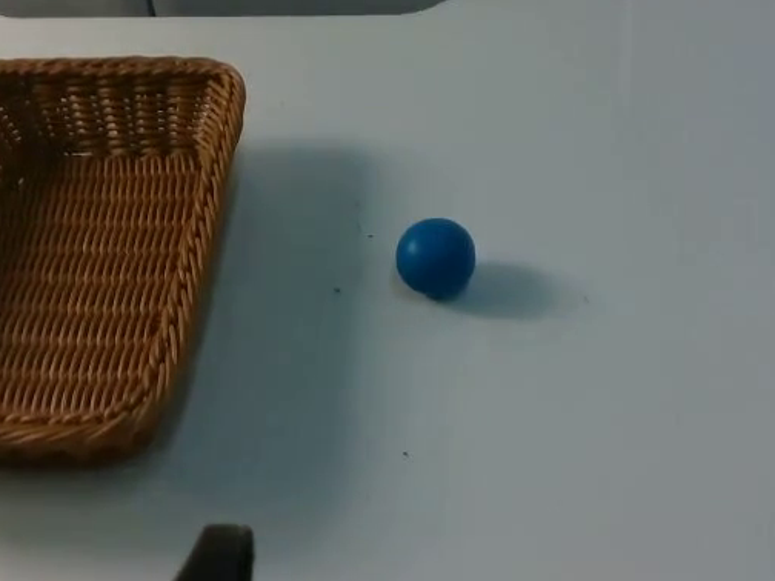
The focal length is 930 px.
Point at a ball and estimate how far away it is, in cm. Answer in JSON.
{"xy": [435, 257], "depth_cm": 49.6}
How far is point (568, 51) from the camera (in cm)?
65.6
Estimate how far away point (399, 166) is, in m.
0.597
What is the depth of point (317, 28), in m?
0.713
